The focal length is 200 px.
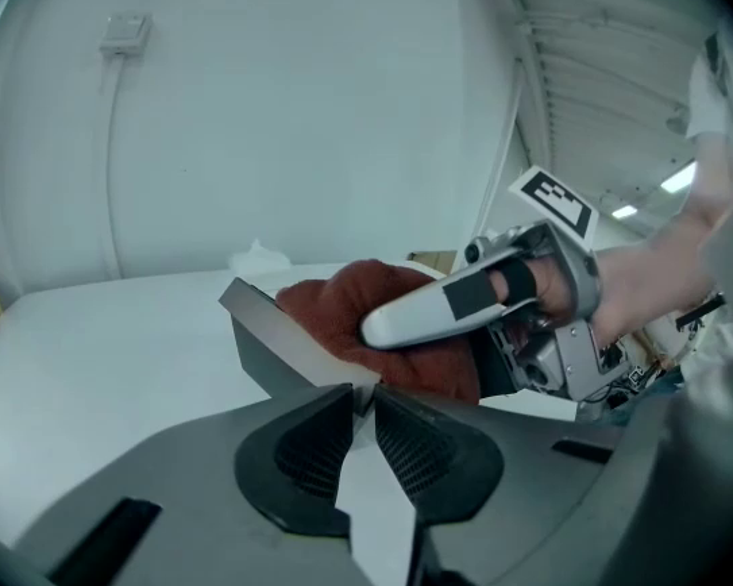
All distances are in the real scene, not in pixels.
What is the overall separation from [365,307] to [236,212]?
1.503 ft

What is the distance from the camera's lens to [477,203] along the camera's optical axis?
1.193 m

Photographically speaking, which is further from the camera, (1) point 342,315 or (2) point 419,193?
(2) point 419,193

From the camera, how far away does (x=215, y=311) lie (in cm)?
26.7

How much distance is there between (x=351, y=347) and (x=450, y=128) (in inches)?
40.65

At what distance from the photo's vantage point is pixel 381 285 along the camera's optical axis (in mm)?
119

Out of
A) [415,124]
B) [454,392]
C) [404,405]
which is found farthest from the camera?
[415,124]

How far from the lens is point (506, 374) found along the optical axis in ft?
0.435

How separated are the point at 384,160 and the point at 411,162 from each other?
0.464 ft

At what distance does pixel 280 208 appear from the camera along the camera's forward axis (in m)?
0.462

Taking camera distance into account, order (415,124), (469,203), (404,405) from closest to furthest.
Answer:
(404,405), (415,124), (469,203)

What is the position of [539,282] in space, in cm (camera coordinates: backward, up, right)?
(-9.9, 0.6, 10.1)

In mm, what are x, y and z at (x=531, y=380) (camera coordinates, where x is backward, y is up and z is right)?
(-116, -62, 117)

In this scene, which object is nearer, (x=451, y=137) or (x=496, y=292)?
(x=496, y=292)

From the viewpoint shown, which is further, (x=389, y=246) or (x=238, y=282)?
(x=389, y=246)

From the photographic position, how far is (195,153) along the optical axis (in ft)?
0.937

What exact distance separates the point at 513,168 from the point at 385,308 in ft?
9.494

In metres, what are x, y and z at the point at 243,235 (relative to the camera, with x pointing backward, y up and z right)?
(-0.436, 0.140, -0.298)

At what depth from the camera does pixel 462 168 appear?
0.901 meters

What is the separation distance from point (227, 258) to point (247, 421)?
19.31 inches

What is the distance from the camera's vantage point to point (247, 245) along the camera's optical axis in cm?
45.1

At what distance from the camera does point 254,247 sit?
33.0 centimetres

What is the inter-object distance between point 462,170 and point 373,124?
649mm
